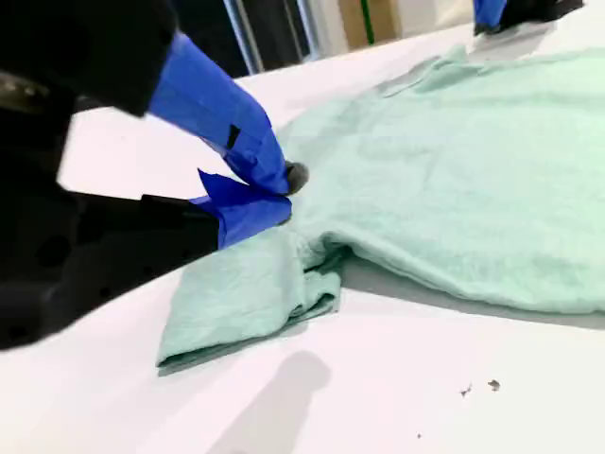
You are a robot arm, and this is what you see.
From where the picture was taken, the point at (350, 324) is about 14.1 centimeters away.
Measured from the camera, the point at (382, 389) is 11.7 centimeters away.
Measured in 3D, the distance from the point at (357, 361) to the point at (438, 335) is 2.6 centimeters.
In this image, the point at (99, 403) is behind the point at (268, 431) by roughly 3.0 centimeters.
